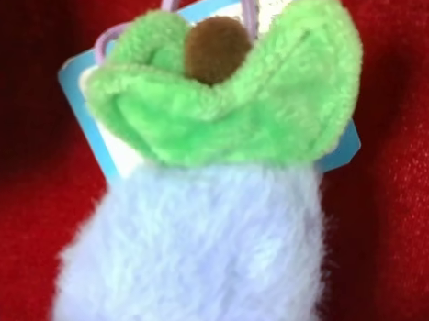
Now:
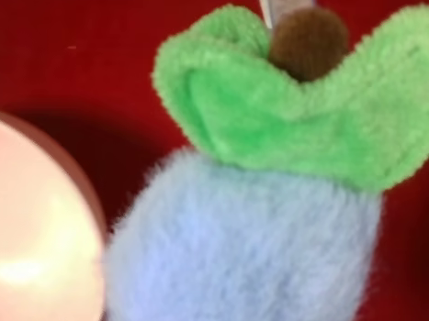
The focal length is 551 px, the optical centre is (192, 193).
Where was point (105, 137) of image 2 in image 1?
out of view
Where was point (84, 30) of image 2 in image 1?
out of view
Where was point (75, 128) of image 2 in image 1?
out of view
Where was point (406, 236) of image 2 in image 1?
out of view
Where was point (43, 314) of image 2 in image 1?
out of view
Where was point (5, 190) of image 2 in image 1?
out of view
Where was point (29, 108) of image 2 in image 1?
out of view
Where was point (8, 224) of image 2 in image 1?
out of view
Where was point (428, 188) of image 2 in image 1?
out of view
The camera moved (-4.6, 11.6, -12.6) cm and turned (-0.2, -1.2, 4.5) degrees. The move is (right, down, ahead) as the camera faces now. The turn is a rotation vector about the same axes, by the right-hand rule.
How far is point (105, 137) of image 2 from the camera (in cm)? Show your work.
Match in image 1: out of view, so can't triangulate
Estimated depth ≈ 30.4 cm
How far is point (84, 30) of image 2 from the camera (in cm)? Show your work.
Match in image 1: out of view, so can't triangulate
Estimated depth ≈ 28.8 cm
